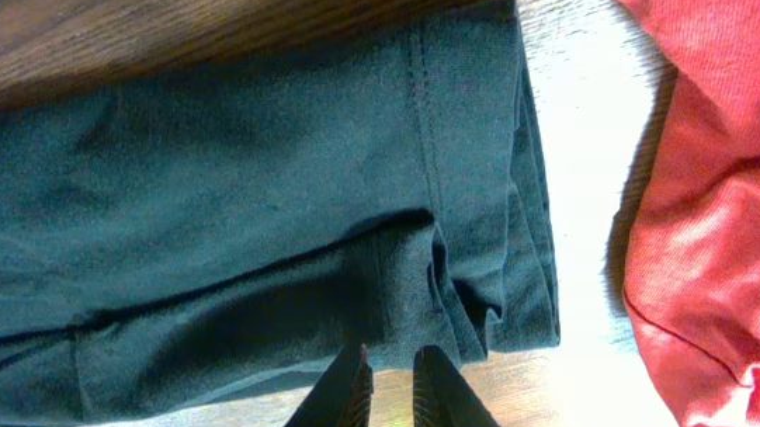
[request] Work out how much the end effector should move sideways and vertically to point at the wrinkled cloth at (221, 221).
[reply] 5.6 cm to the left, 0.3 cm up
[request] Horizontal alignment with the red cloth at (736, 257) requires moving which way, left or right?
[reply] right
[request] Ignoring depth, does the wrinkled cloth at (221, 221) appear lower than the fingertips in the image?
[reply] no
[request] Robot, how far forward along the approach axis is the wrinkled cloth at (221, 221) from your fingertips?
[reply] 6.1 cm
